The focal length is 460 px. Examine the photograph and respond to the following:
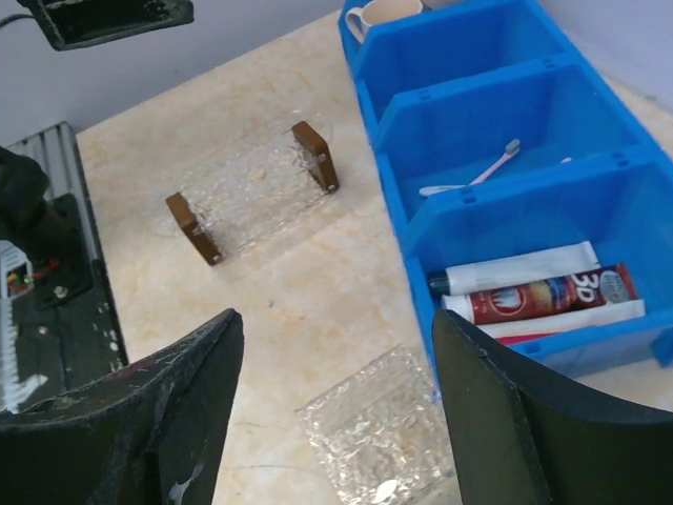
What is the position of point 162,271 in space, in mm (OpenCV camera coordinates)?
(-214, 24, 567)

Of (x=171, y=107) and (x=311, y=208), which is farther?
(x=171, y=107)

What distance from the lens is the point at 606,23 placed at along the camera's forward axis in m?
0.61

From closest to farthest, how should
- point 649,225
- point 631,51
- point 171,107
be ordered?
1. point 649,225
2. point 631,51
3. point 171,107

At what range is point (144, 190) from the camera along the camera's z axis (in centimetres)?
66.6

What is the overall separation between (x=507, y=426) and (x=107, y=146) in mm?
809

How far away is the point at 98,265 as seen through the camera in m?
0.59

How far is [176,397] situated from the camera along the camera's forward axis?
0.293 feet

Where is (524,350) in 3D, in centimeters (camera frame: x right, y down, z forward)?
(12.9, 6.8, 30.7)

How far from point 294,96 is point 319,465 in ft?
1.78

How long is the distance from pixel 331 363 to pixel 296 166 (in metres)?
0.28

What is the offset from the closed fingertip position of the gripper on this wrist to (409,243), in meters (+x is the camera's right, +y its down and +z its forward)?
(0.068, -0.030, 0.280)

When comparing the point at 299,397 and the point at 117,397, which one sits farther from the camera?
the point at 299,397

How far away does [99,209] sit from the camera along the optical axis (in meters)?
0.67

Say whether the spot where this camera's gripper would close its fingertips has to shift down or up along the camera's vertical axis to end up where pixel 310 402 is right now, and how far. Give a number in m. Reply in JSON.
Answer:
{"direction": "down", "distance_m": 0.119}

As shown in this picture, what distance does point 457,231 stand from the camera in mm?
414

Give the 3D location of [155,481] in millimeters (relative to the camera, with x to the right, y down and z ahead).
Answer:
(-32, 40, 80)

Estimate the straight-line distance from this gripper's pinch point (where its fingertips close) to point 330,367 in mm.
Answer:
314

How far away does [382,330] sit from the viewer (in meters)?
0.46

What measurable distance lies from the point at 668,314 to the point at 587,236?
0.16m

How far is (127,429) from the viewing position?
7.0cm

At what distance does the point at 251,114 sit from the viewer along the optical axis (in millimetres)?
717

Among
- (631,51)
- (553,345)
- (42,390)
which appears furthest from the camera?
(631,51)

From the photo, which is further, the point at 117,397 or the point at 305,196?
the point at 305,196

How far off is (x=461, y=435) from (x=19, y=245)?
0.62m

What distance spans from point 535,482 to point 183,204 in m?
0.50

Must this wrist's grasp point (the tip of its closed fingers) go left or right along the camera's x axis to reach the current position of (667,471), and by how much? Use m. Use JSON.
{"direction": "right", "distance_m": 0.033}
